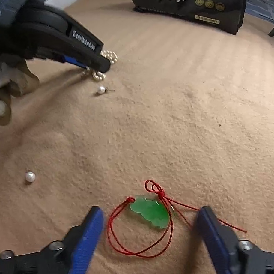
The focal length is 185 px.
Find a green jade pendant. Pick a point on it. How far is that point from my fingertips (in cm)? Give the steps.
Where the fingertips would meet: at (152, 212), depth ≈ 12.9 cm
Green jade pendant: at (150, 211), depth ≈ 12.1 cm
Ahead = object depth - fingertip depth = 12.1 - 12.9 = -0.8 cm
Right of the fingertips ≈ -0.1 cm
Down from the fingertips ≈ -0.3 cm
Distance = √(ahead² + right² + down²) = √((-0.8)² + (-0.1)² + (-0.3)²) = 0.9 cm
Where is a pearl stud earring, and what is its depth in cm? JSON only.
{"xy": [102, 90], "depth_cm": 17.3}
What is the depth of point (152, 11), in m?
0.288
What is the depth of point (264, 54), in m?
0.220
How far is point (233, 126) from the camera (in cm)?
15.1
